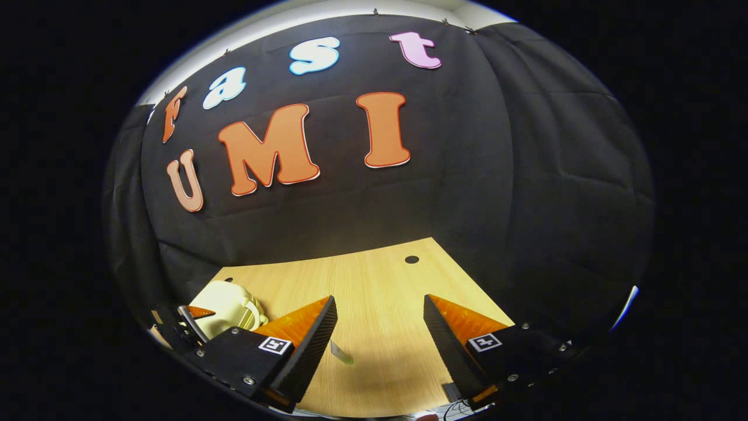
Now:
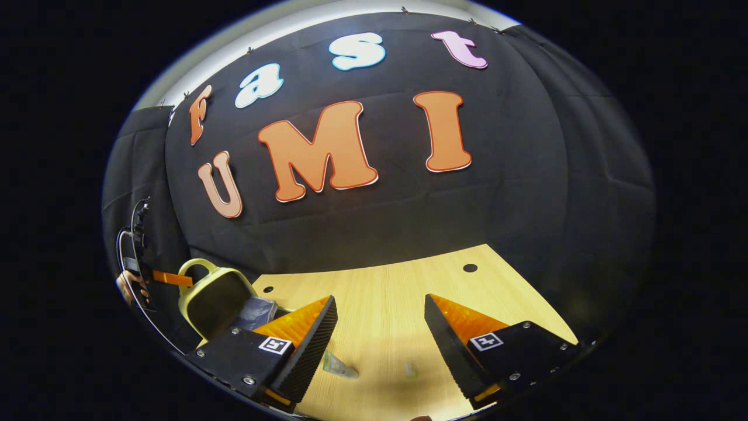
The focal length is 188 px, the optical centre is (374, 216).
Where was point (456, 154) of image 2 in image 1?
[394, 151]
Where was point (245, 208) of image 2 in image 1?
[205, 202]
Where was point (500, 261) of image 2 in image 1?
[442, 254]
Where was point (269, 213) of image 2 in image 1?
[226, 207]
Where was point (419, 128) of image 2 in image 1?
[361, 127]
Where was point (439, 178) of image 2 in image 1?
[379, 173]
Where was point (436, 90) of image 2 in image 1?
[380, 91]
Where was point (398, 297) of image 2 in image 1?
[340, 285]
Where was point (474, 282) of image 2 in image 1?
[414, 273]
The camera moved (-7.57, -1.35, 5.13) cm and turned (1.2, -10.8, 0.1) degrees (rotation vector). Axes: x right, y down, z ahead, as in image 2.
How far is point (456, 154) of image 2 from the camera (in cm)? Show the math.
Same point in image 1: (394, 151)
Lens distortion: too large to triangulate
Depth by eye ≈ 52.1 cm
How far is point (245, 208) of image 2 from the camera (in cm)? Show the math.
Same point in image 1: (205, 202)
Lens distortion: too large to triangulate
Depth by eye ≈ 61.2 cm
